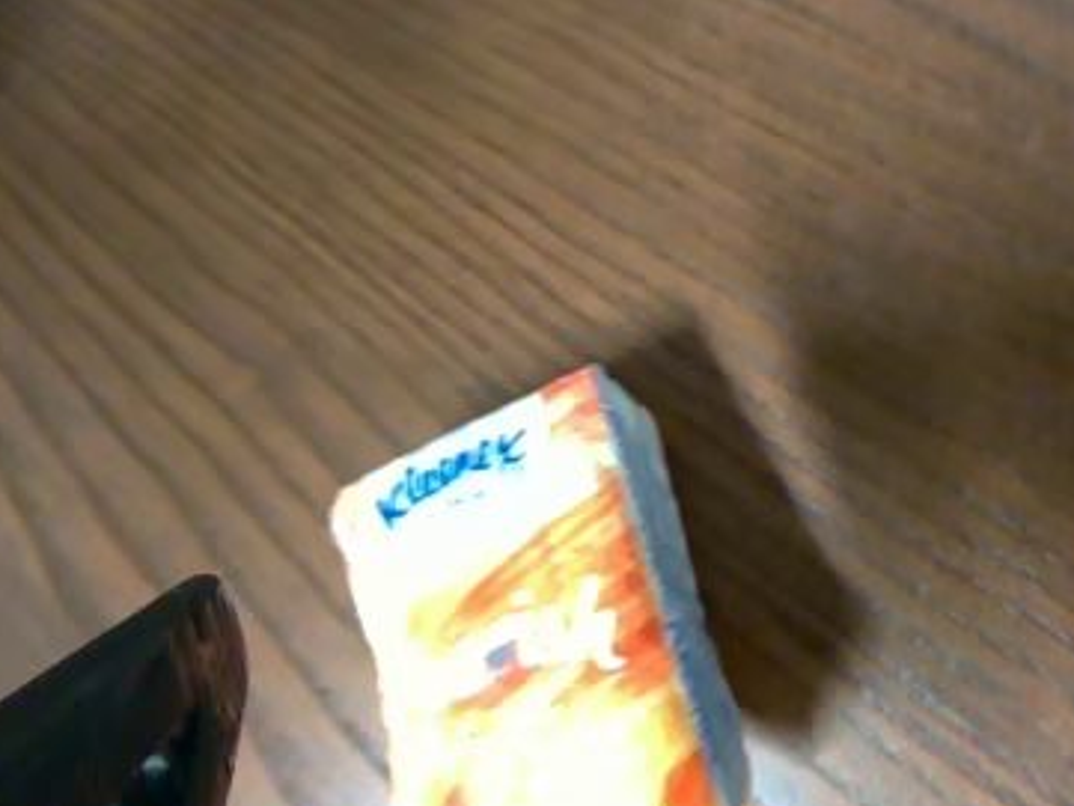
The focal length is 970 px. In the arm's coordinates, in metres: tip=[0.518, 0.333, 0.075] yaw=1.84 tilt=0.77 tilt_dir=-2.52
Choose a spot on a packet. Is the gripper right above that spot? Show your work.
Packet: at (557, 697)
Where the gripper would land: (781, 610)
Gap right in the image ≈ -0.025 m
Gap up in the image ≈ -0.011 m
Image right, in the arm's axes = (cos(yaw), sin(yaw)) = (cos(1.84), sin(1.84)) = (-0.266, 0.964)
Image up, in the arm's axes = (-sin(yaw), cos(yaw)) = (-0.964, -0.266)
Move = gap right × image right + gap up × image up = -0.025 × (-0.266, 0.964) + (-0.011) × (-0.964, -0.266) = (0.017, -0.021) m
Goal = tip + move = (0.518, 0.333) + (0.017, -0.021) = (0.535, 0.312) m
Length of the move = √(0.017² + (-0.021)²) = 0.027 m
Lined up (within 0.02 m)? 0.027 ≥ 0.02, so no
